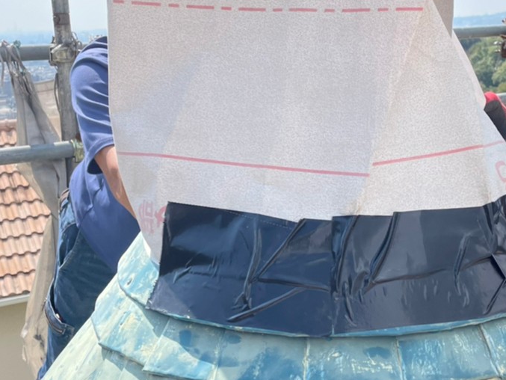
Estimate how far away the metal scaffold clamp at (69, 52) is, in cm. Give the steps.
Edges: (48, 45), (85, 45)
Real span ≈ 18.1 cm
Apparent span = 85 − 48 = 37 px
Focal length ≈ 830 px
Distance = focal length × real span ÷ apparent span = 830 × 18.1 ÷ 37 = 406.0 cm
